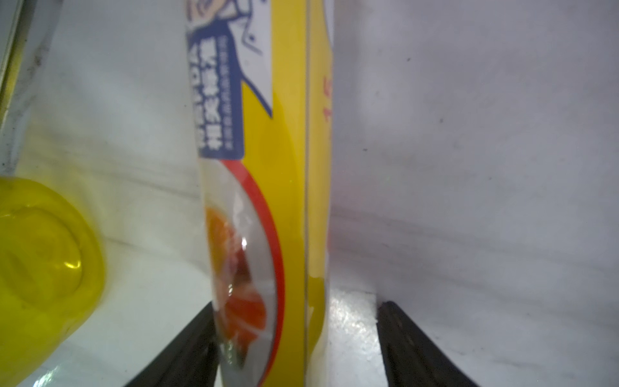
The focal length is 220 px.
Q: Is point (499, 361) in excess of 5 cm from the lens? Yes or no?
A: Yes.
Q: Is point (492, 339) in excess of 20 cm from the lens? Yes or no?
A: No.
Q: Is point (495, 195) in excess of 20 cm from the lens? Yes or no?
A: No.
